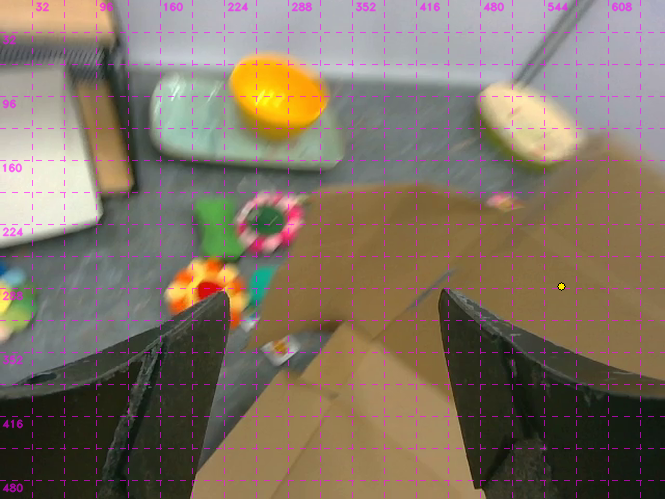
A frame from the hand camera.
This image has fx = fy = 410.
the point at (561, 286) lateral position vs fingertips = Right by 13.7 cm.
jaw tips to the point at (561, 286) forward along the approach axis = 5.9 cm.
